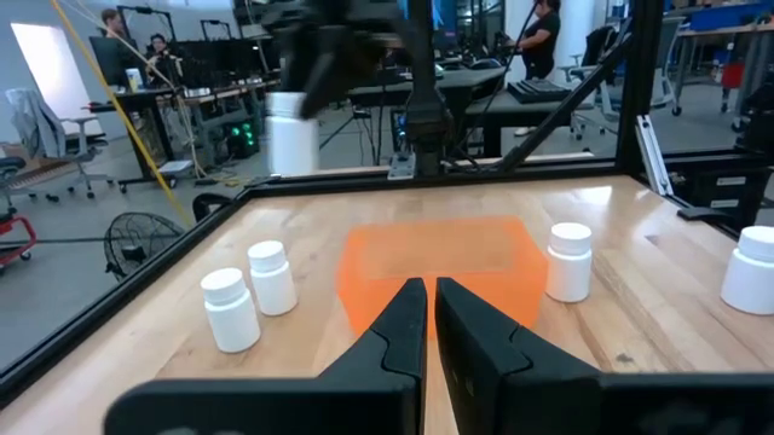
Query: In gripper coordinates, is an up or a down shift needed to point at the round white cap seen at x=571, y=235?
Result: down
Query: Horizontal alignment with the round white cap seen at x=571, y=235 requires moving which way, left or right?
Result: right
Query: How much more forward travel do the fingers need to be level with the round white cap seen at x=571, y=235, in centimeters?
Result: roughly 24.6 cm
